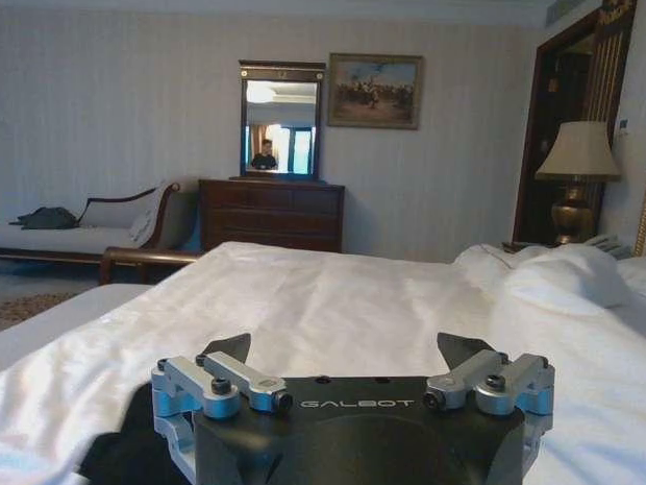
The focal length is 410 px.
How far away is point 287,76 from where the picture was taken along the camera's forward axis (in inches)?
135.87

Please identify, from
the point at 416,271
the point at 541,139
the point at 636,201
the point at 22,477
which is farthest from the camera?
the point at 541,139

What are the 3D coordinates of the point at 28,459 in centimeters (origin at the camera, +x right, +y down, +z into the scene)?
(-34.0, 25.0, 46.7)

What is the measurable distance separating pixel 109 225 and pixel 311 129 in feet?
6.503

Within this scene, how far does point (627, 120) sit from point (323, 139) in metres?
2.141

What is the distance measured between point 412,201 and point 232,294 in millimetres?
2772

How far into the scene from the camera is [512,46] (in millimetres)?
3395

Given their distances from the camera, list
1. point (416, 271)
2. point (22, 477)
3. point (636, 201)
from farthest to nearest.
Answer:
point (636, 201)
point (416, 271)
point (22, 477)

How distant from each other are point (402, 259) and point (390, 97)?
1.402m

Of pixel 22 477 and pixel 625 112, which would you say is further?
pixel 625 112

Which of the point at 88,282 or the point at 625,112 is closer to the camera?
the point at 625,112

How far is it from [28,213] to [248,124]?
2.219m

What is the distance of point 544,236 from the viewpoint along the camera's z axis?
340.3 centimetres

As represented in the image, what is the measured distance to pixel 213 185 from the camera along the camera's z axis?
125.98 inches

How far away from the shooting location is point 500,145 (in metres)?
3.523

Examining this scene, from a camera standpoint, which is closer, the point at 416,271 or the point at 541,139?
the point at 416,271

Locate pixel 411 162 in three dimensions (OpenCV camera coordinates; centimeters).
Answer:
(76.4, -69.5, 357.4)

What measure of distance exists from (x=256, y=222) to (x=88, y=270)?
161.1 cm

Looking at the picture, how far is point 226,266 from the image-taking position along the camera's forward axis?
1417mm

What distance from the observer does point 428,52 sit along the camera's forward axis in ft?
11.245

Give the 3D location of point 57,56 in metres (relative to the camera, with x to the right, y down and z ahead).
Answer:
(-2.296, -1.606, 3.542)

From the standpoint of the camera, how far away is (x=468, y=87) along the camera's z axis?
345.9 cm

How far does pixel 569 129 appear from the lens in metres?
2.271
